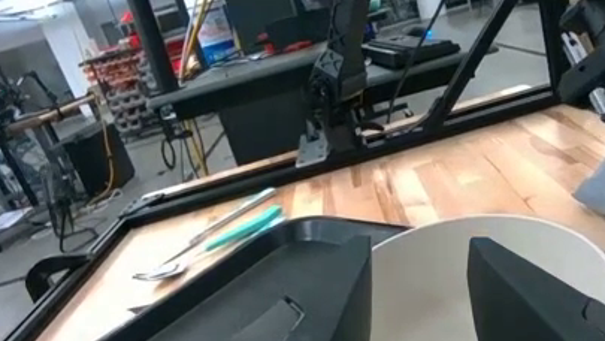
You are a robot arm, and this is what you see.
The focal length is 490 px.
measured distance the bowl @ (426, 302) to the spot at (177, 205): 543 millimeters
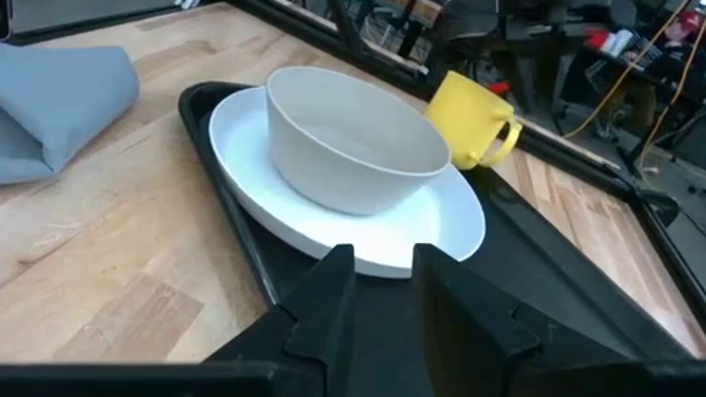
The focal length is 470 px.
measured distance the yellow mug @ (470, 120) to the white bowl @ (353, 141): 139 millimeters
